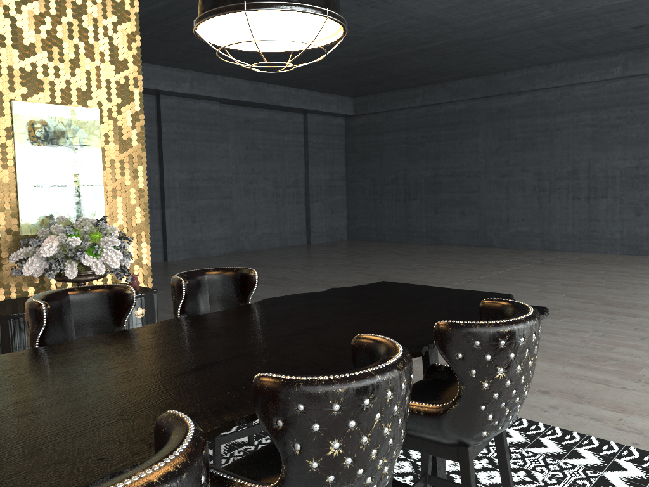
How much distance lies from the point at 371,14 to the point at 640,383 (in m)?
6.84

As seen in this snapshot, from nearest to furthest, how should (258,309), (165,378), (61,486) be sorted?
(61,486) < (165,378) < (258,309)

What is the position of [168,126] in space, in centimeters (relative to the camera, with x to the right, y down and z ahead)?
(-359, -257, 1296)

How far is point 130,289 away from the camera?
270 cm

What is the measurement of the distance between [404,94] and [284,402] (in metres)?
15.2

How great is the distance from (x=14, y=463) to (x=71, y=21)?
447 centimetres

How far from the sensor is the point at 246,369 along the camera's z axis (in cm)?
193

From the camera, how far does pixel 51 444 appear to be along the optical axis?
1380 millimetres

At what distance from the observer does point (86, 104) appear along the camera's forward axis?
4.92 metres

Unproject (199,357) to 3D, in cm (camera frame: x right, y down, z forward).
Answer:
(-46, 44, 208)

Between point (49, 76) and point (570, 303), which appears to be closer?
point (49, 76)

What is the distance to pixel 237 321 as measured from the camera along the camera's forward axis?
8.72ft

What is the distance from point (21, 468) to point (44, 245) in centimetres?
331

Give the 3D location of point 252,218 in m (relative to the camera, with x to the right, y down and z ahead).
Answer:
(-1.93, -0.52, 15.11)

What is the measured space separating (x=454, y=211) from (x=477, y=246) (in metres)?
1.14

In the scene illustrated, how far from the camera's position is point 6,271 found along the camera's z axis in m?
4.49

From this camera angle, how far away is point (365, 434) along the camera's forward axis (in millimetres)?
1324

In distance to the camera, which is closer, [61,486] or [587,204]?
[61,486]

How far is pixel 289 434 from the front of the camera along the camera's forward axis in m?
1.30

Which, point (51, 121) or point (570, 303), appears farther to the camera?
point (570, 303)

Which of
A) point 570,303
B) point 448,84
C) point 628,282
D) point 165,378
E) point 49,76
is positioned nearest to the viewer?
point 165,378

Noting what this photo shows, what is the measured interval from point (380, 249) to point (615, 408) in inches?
427

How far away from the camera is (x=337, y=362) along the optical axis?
6.52 feet
